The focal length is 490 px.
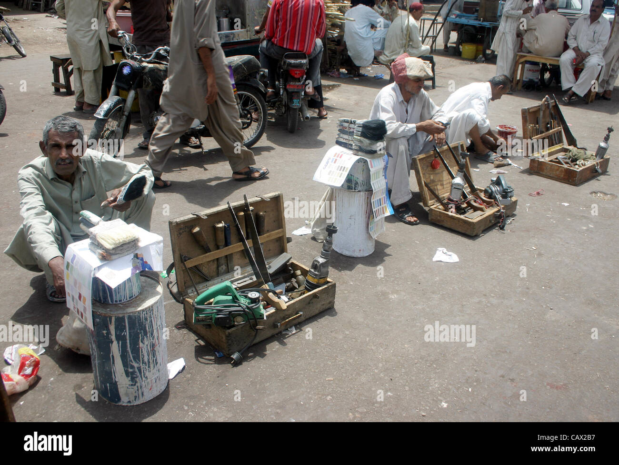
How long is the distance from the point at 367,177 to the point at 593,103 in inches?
336

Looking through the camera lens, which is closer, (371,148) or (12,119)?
(371,148)

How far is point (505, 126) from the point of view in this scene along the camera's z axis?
7.20m

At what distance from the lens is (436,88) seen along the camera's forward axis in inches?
409

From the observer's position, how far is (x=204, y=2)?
4637 mm

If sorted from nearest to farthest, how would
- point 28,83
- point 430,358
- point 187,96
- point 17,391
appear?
point 17,391 < point 430,358 < point 187,96 < point 28,83

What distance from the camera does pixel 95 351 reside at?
2541 mm

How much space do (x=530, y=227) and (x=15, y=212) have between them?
16.8ft

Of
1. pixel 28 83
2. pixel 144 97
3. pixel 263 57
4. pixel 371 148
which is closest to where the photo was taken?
pixel 371 148

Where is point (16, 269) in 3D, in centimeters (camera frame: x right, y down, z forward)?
(-229, 29, 381)

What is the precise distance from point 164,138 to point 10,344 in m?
2.66

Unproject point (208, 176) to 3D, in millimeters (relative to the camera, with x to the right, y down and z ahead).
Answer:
(-1191, -662, 5770)

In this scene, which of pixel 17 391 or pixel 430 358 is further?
pixel 430 358

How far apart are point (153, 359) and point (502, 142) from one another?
5871 millimetres

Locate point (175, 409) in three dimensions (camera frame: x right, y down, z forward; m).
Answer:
(-0.73, 0.97, 2.66)

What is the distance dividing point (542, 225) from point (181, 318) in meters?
3.84

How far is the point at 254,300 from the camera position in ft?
10.0

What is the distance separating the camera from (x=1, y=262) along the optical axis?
388cm

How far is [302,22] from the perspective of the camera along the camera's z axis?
7.06m

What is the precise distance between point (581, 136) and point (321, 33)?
4.62m

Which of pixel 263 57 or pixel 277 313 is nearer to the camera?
pixel 277 313

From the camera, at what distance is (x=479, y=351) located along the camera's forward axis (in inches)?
129
